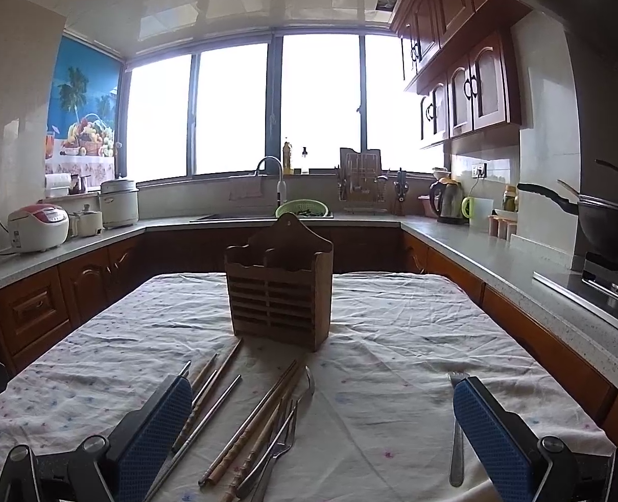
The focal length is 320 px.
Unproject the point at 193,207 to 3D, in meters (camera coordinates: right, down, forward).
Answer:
(-0.838, -0.330, 2.182)

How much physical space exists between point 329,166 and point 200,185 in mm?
941

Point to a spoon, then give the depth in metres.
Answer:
(248,481), 0.200 metres

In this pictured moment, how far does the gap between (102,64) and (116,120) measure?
543 mm

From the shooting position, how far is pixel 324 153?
7.360 feet

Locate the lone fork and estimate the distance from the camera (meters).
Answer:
(456,446), 0.226 meters

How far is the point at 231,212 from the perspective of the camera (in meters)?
2.152

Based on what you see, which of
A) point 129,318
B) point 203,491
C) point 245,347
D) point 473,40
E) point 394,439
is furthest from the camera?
point 473,40

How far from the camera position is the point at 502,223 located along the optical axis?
1112mm

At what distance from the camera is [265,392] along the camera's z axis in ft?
1.080

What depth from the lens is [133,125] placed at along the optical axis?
7.423 ft

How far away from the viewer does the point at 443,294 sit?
63.5 centimetres

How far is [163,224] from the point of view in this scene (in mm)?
1706

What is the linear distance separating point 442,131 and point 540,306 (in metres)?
1.433

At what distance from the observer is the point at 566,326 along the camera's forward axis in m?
0.346

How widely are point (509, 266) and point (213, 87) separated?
94.38 inches

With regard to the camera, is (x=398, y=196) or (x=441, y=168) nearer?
(x=398, y=196)

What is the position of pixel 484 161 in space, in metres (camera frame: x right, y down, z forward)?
(1.035, -0.565, 1.619)

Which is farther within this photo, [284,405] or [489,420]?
[284,405]
